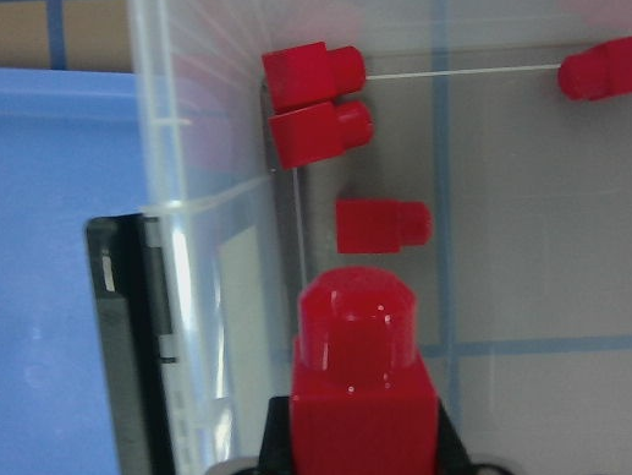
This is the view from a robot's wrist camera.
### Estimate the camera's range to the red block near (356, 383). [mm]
129 millimeters

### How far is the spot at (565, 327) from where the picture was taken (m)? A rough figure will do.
0.34 meters

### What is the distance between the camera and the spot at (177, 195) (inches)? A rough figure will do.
7 inches

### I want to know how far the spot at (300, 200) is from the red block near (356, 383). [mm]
205 millimeters

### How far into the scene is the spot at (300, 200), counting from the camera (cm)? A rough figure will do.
33 centimeters

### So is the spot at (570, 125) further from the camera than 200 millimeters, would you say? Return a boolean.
true

